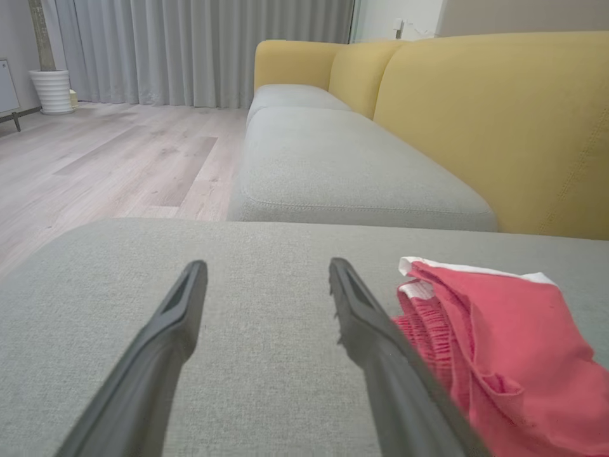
depth of the spot at column 430, row 90	108.5 centimetres
the spot at column 412, row 386 distance to camera	6.3 centimetres
est. distance the spot at column 430, row 90 to the spot at column 465, row 39	16.1 centimetres
depth to the spot at column 331, row 190	64.4 centimetres
the spot at column 465, row 39 distance to camera	100.4 centimetres
